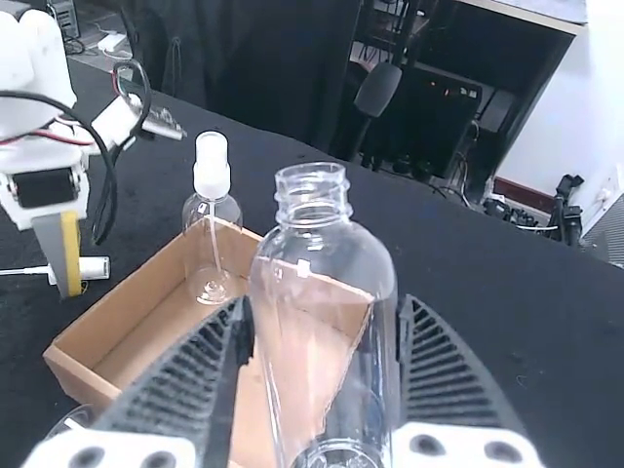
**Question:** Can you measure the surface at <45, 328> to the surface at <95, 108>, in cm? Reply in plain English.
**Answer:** The distance of the surface at <45, 328> from the surface at <95, 108> is about 28.8 centimeters.

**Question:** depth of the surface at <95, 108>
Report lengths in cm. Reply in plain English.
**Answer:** The camera is separated from the surface at <95, 108> by 49.6 centimeters.

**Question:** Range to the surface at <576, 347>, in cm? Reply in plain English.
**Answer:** The surface at <576, 347> is at a depth of 35.8 centimeters.

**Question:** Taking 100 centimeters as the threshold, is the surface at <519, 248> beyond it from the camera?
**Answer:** no

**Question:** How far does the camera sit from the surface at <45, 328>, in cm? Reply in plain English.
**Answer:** The estimated depth of the surface at <45, 328> from the camera is 29.9 centimeters.

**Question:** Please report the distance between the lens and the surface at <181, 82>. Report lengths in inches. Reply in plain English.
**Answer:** Relative to the camera, the surface at <181, 82> sits at a depth of 29.0 inches.

